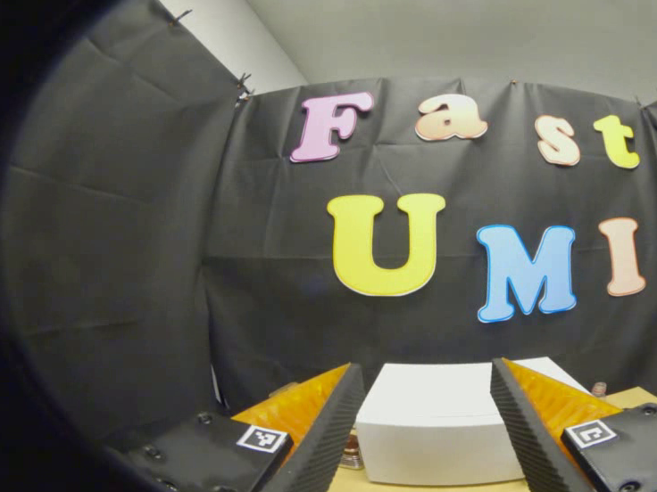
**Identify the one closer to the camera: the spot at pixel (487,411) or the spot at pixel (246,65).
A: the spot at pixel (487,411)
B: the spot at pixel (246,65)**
A

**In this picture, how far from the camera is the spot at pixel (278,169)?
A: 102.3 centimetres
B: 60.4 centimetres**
A

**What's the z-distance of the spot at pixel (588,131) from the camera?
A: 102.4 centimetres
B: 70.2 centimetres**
B

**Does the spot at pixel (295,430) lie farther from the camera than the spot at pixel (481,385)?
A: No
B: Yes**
A

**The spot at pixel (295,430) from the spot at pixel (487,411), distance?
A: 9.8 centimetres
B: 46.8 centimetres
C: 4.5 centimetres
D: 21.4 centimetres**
B

